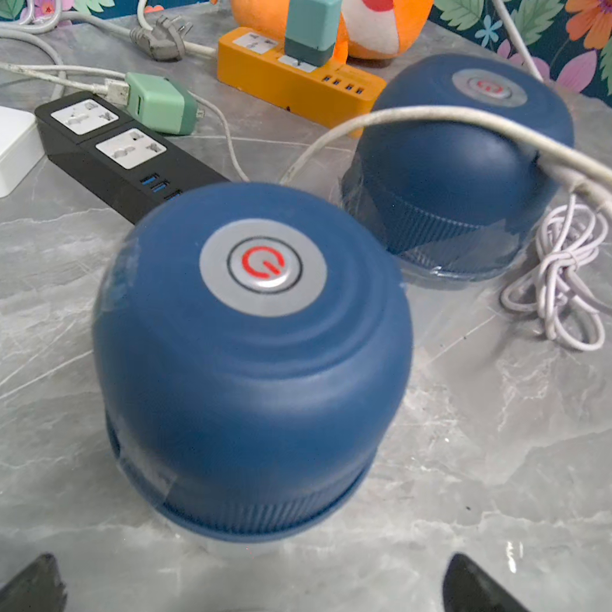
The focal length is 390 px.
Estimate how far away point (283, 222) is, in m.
0.102
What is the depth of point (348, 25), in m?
0.397
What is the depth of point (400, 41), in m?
0.405
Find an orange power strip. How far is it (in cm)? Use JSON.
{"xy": [331, 93], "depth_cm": 33.9}
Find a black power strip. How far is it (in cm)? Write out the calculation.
Pixel: (136, 171)
Endpoints: (97, 196), (143, 126)
Apparent size = √((143 - 97)² + (196 - 126)²) = 84 px
True size ≈ 5.5 cm
Distance = focal length · true size / apparent size = 390 · 5.5 / 84 = 25.5 cm
